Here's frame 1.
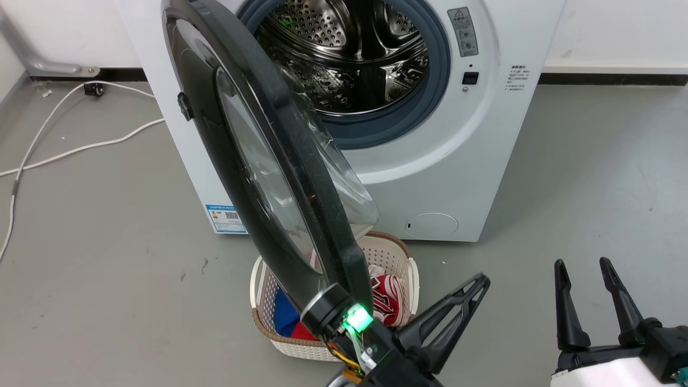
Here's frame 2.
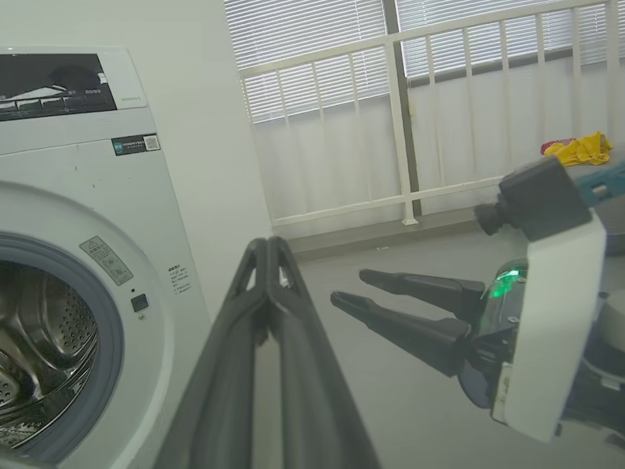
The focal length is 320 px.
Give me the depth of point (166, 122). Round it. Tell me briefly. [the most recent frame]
Point (166, 122) sits about 100 centimetres away.
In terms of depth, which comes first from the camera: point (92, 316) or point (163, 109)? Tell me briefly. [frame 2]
point (92, 316)
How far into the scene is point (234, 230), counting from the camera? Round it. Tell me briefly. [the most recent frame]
Point (234, 230) sits about 126 centimetres away.
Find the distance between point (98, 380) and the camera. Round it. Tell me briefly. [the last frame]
Around 44 centimetres.
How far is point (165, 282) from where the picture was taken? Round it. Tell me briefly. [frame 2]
49 centimetres or so.
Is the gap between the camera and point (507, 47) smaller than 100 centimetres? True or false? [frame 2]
false
